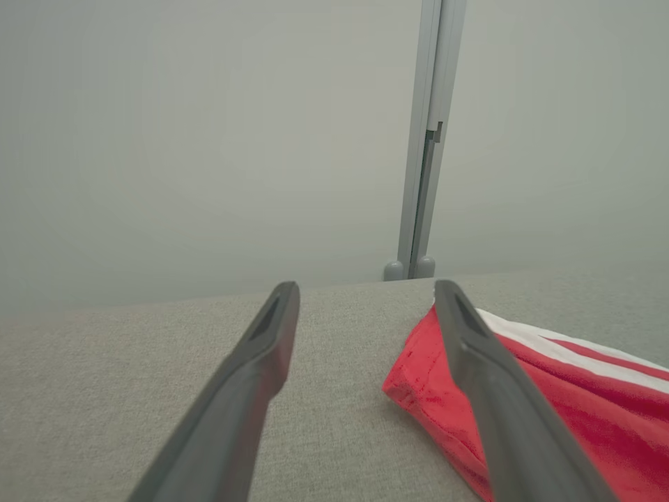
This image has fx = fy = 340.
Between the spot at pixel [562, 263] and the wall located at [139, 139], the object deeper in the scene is the spot at pixel [562, 263].
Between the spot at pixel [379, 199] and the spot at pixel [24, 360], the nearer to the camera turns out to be the spot at pixel [24, 360].
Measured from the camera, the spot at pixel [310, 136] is 56.1 cm away.
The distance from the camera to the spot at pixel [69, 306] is 62.2 cm.
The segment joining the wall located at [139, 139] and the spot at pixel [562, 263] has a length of 87.7 cm.
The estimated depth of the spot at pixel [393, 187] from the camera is 61.7 cm.
